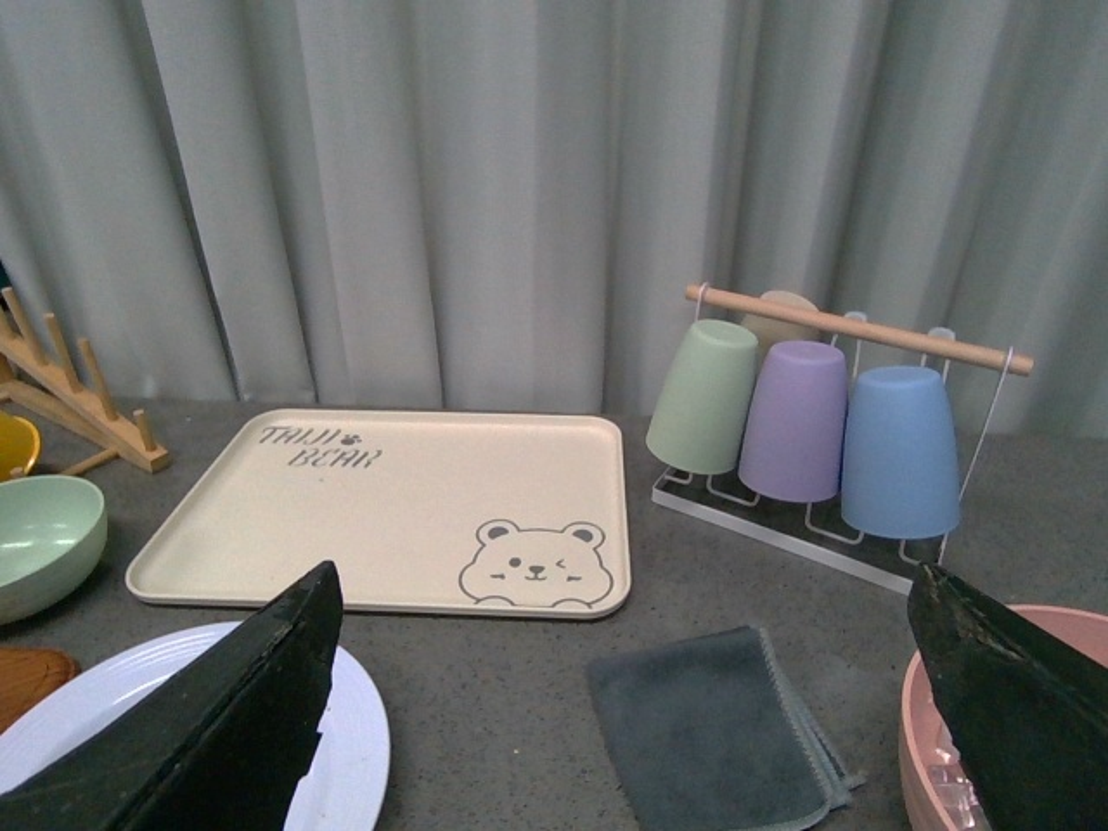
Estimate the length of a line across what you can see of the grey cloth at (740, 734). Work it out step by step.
Real size ≈ 12.1 cm
Endpoints: (613, 763), (812, 719)
Apparent size = √((812 - 613)² + (763 - 719)²) = 204 px
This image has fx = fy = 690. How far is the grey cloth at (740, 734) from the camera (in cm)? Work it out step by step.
Depth = focal length × real size / apparent size = 690 × 12.1 / 204 = 40.9 cm
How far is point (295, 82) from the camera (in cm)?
60.3
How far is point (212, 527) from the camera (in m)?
0.576
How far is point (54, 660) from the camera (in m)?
0.442
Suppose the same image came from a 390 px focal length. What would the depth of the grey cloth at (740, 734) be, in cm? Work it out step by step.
Depth = focal length × real size / apparent size = 390 × 12.1 / 204 = 23.1 cm
